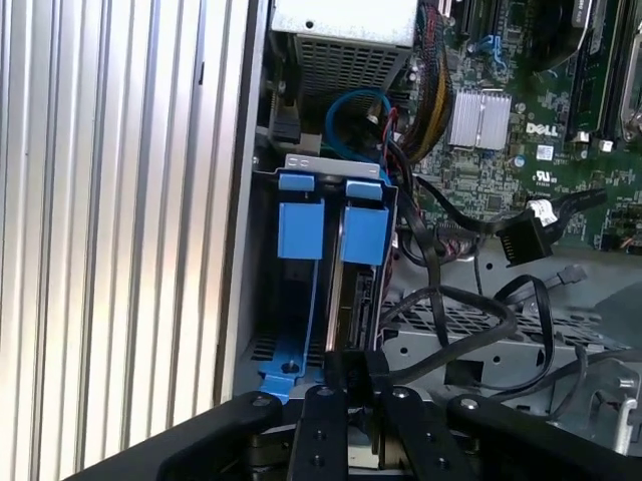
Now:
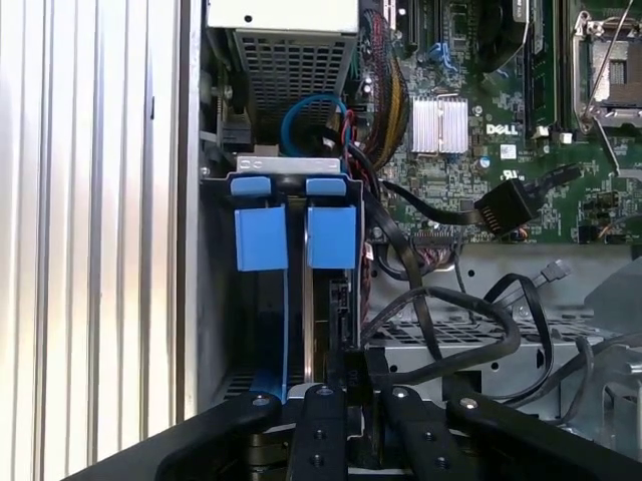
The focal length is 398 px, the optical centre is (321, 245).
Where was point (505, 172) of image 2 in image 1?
[538, 173]
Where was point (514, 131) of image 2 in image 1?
[554, 132]
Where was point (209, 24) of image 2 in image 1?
[272, 27]
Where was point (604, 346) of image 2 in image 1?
[600, 357]
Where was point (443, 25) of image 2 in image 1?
[499, 15]
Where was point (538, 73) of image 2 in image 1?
[589, 76]
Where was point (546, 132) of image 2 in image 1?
[586, 138]
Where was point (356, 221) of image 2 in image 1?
[388, 224]
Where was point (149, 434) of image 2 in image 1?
[178, 375]
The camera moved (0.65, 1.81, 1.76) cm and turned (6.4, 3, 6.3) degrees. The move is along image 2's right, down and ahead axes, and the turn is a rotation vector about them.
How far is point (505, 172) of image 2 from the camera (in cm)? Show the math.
Same point in image 1: (538, 173)
Lens distortion: small
Without the rotation = (538, 173) rotated by (-6.4, -3, -6.3) degrees = (502, 198)
Shift in y = 198 - 172 = 26 px
Pixels from centre = 198 - 245 = -47 px
Depth = (focal length · move down - pixels from centre · move ahead) / shift = (398 · 1.81 - (-47) · 1.76) / 26 = (720.38 - (-82.72)) / 26 = 803.1 / 26 = 30.9 cm
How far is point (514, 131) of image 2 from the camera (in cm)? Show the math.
Same point in image 1: (554, 132)
Lens distortion: small
Without the rotation = (554, 132) rotated by (-6.4, -3, -6.3) degrees = (510, 159)
Shift in y = 159 - 131 = 28 px
Pixels from centre = 159 - 245 = -86 px
Depth = (focal length · move down - pixels from centre · move ahead) / shift = (398 · 1.81 - (-86) · 1.76) / 28 = (720.38 - (-151.36)) / 28 = 871.74 / 28 = 31.1 cm
